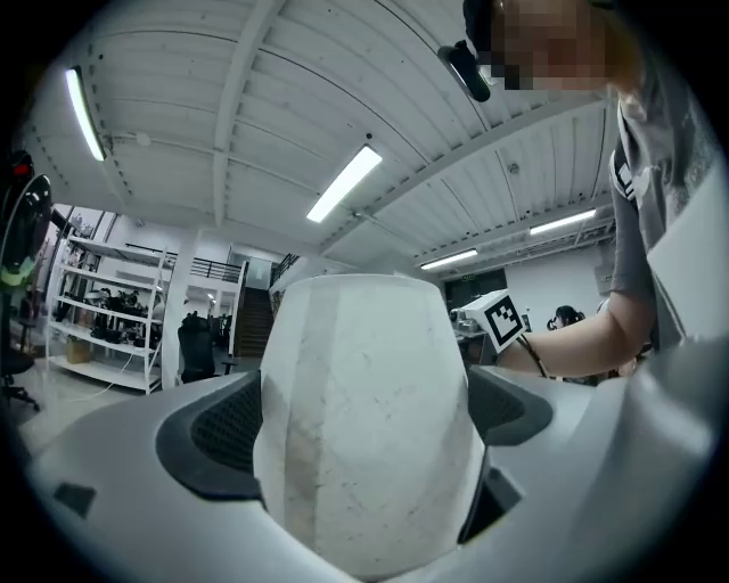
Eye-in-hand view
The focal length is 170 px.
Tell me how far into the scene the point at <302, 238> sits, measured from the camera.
3.28 m

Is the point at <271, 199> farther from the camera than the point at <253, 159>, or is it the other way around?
the point at <271, 199>

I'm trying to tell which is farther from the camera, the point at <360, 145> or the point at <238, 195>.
the point at <238, 195>

